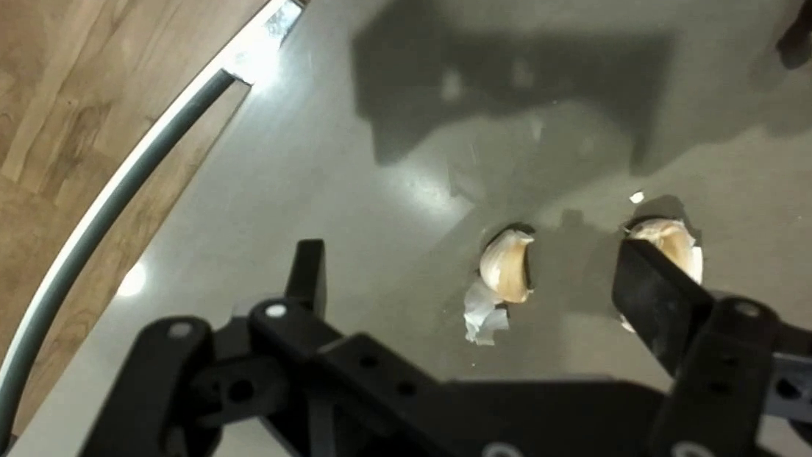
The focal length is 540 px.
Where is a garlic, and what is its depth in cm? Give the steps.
Location: (502, 266)
Edge pixels: (504, 300), (507, 229)
Size in pixels = sqrt((507 - 504)**2 + (300 - 229)**2) = 71 px
Physical size ~ 2.9 cm
Distance from the camera = focal length * physical size / size in pixels = 540 * 2.9 / 71 = 22.1 cm
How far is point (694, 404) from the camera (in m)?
0.079
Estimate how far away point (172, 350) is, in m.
0.101
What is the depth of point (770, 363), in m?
0.092
